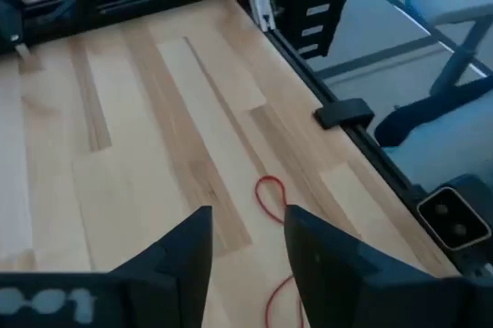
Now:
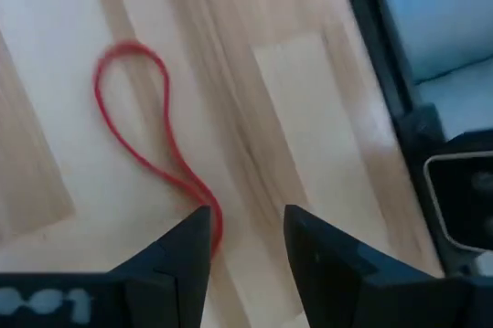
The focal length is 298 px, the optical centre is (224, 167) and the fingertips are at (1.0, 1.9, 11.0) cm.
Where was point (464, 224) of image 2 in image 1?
[444, 232]
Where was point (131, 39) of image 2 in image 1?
[266, 174]
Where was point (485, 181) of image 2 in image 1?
[442, 208]
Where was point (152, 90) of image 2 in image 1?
[277, 193]
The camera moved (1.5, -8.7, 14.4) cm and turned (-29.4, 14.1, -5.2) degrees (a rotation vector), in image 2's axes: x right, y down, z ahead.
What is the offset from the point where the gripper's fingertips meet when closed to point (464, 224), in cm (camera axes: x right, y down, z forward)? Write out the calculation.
Same point in image 1: (444, 232)
Lens distortion: small
Corrected for the turn = (444, 232) rotated by (29.4, -14.1, 5.2) degrees = (348, 91)
Parallax in y = 91 − 224 = -133 px
Pixels from centre = 91 − 167 = -76 px
Depth = (focal length × move down − pixels from centre × move ahead) / parallax = (298 × (-8.7) − (-76) × 14.4) / (-133) = (-2592.6 − (-1094.4)) / (-133) = -1498.2 / (-133) = 11.3 cm
Right of the camera ≈ 9.3 cm
Down from the camera ≈ 2.2 cm
Offset = (right, down, depth) − fingertips = (9.3, 2.2, 11.3) − (1.0, 1.9, 11.0) = (8.3, 0.3, 0.3) cm
Would the fingertips close on that exact spot? no
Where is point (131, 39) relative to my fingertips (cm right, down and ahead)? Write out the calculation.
Same point in image 1: (266, 174)
Lens distortion: small
Corrected for the turn = (266, 174) rotated by (29.4, -14.1, 5.2) degrees = (198, 9)
Parallax in x = 198 − 131 = 67 px
Pixels from centre = 198 − 224 = -26 px
Depth = (focal length × move right − pixels from centre × move ahead) / parallax = (298 × 1.5 − (-26) × 14.4) / 67 = (447 − (-374.4)) / 67 = 821.4 / 67 = 12.3 cm
Right of the camera = (x − centre x) × depth / focal length = (131 − 224) × 12.3 / 298 = -3.8 cm
Down from the camera = (y − centre y) × depth / focal length = (39 − 167) × 12.3 / 298 = -5.3 cm
Offset = (right, down, depth) − fingertips = (-3.8, -5.3, 12.3) − (1.0, 1.9, 11.0) = (-4.8, -7.2, 1.3) cm
Would the fingertips close on that exact spot? no
